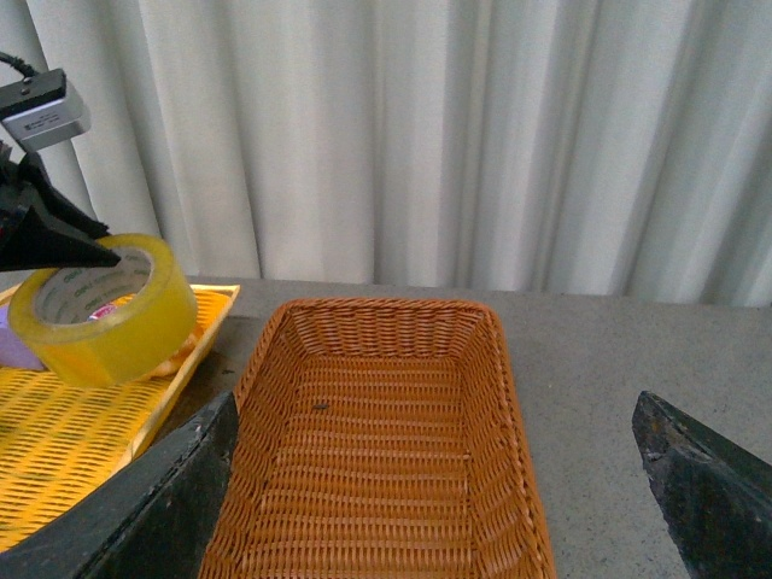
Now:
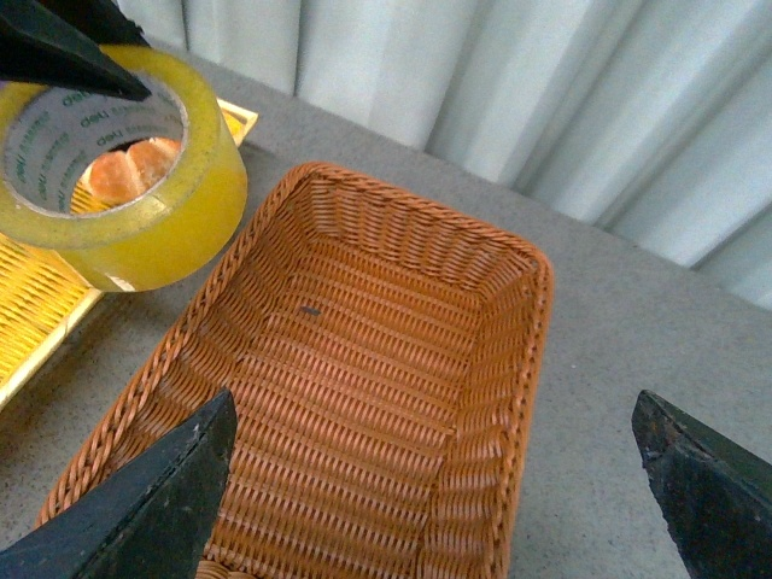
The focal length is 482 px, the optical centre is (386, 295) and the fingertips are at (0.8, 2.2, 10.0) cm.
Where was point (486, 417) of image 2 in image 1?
[490, 437]
